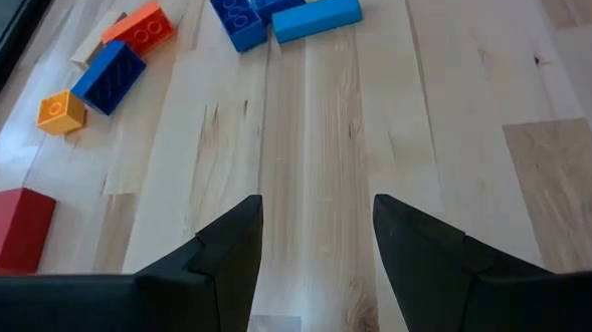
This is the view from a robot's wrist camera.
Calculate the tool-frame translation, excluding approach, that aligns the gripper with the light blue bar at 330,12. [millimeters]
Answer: right by 25 mm, up by 75 mm
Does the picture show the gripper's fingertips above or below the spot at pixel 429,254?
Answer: above
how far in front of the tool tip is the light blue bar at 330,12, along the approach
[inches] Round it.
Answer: roughly 8 in
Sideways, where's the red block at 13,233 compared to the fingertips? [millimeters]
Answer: left by 212 mm
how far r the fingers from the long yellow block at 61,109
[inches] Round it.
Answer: roughly 11 in
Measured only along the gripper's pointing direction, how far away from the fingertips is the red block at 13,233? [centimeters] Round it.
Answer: roughly 11 cm
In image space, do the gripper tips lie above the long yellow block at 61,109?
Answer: no
